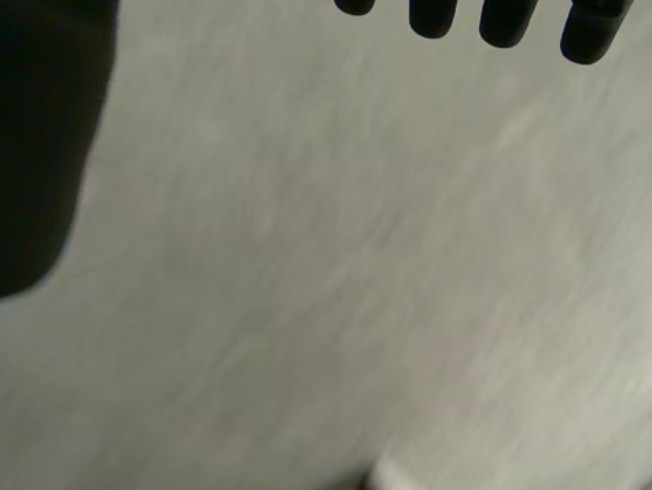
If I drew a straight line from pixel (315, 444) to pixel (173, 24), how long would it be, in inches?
approx. 29.9 inches
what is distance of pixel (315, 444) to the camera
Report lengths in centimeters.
approx. 101.4 centimeters
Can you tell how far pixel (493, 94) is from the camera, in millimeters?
approx. 801 millimeters
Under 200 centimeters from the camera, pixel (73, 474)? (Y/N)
Y
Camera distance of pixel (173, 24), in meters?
approx. 0.595 meters
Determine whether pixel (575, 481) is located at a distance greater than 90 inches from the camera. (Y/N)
N
